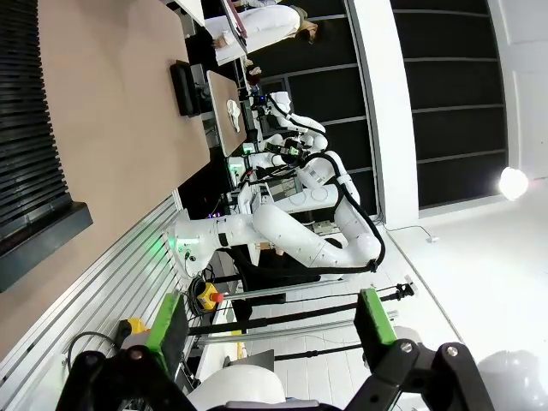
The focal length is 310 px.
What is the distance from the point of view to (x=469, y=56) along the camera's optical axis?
13.632 ft

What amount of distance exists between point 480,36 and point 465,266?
4.023 m

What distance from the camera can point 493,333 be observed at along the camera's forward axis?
242.3cm

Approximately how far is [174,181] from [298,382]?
257.3 cm

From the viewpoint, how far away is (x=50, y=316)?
43.0 cm

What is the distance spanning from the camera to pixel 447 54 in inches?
164.37

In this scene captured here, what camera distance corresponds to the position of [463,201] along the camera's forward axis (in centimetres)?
505.9

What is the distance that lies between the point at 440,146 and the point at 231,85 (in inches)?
153.58

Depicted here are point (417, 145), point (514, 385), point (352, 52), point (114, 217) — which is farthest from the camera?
point (417, 145)

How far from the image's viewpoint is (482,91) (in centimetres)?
435.8

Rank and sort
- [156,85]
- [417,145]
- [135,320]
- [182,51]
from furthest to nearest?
[417,145] → [182,51] → [156,85] → [135,320]

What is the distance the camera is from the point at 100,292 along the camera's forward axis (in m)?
0.599

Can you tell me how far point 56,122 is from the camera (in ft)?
1.142

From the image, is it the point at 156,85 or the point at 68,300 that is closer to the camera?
the point at 68,300

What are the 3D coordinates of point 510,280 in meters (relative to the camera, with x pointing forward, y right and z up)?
(3.010, 2.974, -0.880)

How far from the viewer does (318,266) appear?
0.977 metres

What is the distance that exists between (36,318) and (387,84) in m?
4.876

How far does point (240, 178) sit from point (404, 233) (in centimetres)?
361.3

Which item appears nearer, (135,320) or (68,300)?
(68,300)

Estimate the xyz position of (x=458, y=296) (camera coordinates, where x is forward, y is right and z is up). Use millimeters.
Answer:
(3095, 2169, -1014)

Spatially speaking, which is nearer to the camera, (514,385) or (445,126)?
(514,385)

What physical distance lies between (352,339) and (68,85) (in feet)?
10.542

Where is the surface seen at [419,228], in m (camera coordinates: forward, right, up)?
(4.840, 2.471, -0.304)
